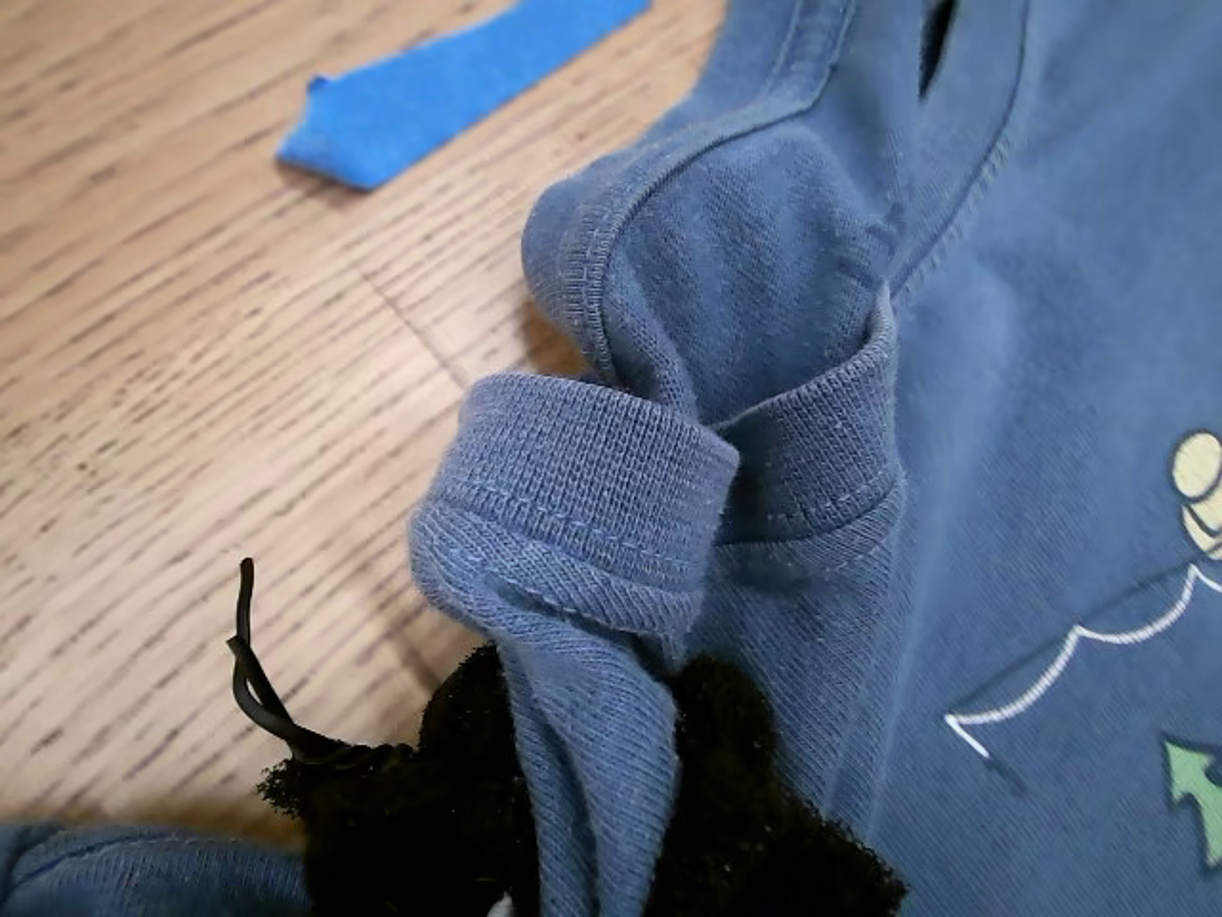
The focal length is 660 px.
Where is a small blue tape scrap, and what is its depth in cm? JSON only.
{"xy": [461, 86], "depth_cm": 10.7}
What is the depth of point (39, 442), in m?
0.086
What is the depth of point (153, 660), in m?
0.082
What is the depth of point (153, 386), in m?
0.090
